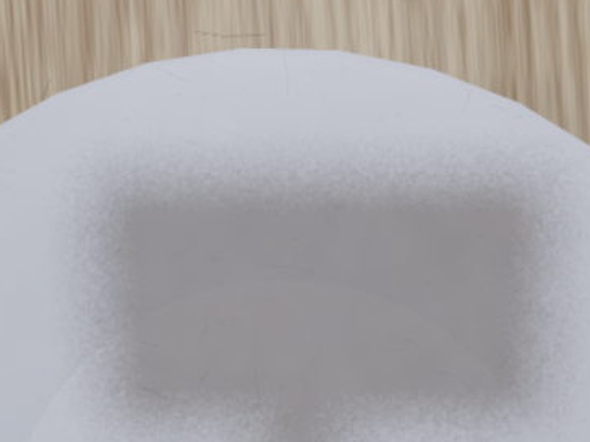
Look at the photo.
If I'm looking through this camera, how far away is the plate seen at (289,387)? (in meters)
0.164 metres
If I'm looking through this camera, how far away is point (145,295)? (in meters)
0.163 metres
If I'm looking through this camera, how far away is point (242,345)? (in meters)
0.164 metres
